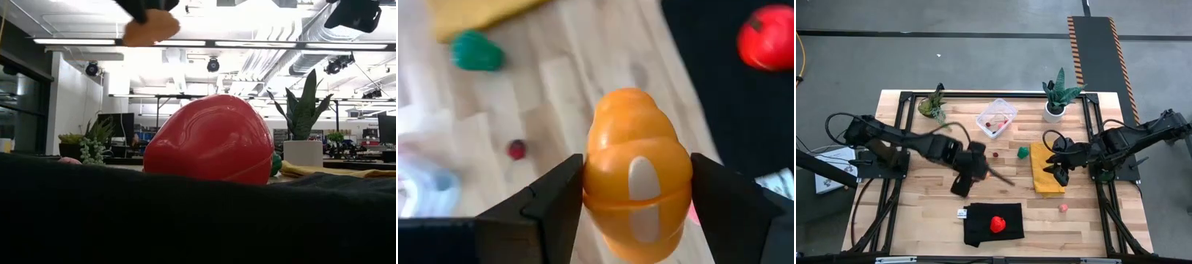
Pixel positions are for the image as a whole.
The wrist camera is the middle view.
How far from the tips of my gripper is the orange toy fruit near <635, 175> (centimetres)?
Answer: 2.5
